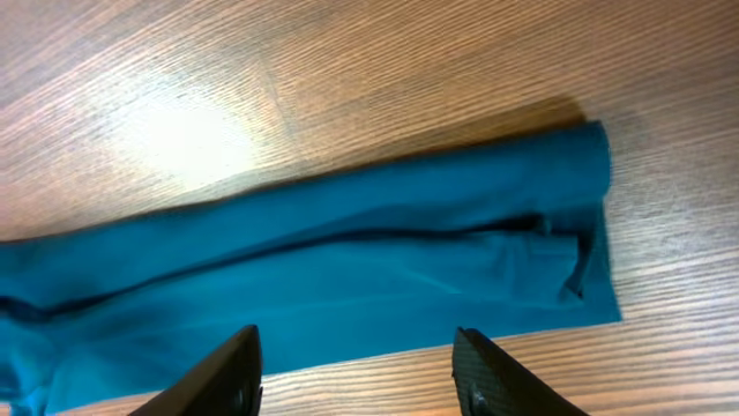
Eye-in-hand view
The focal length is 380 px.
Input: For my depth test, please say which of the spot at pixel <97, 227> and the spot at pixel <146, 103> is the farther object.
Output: The farther one is the spot at pixel <97, 227>.
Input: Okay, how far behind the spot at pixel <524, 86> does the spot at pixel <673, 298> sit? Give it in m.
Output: Something like 0.033 meters.
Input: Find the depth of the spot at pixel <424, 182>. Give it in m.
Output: Somewhere near 0.250 meters.
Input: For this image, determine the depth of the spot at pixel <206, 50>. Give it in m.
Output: Its depth is about 0.248 meters.
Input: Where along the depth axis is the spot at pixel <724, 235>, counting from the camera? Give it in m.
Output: Around 0.229 meters.
